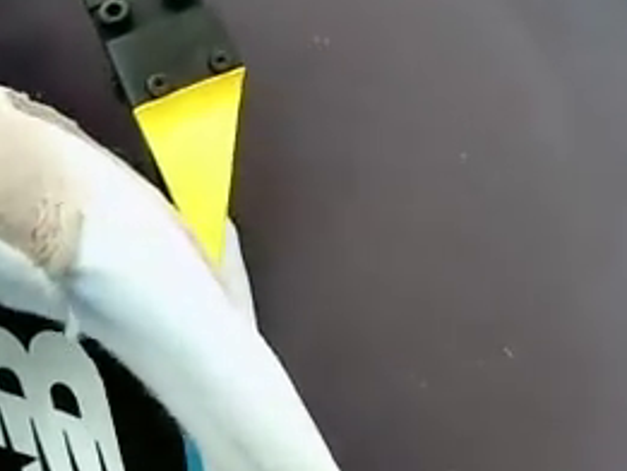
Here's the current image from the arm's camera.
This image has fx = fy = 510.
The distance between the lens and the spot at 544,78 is 164 millimeters.
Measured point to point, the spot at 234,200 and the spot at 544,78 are 121 millimeters apart.
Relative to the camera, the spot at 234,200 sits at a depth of 137 millimeters.
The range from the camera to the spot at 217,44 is 84 millimeters.
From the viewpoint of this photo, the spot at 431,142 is 150 millimeters away.
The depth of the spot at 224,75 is 84 millimeters.
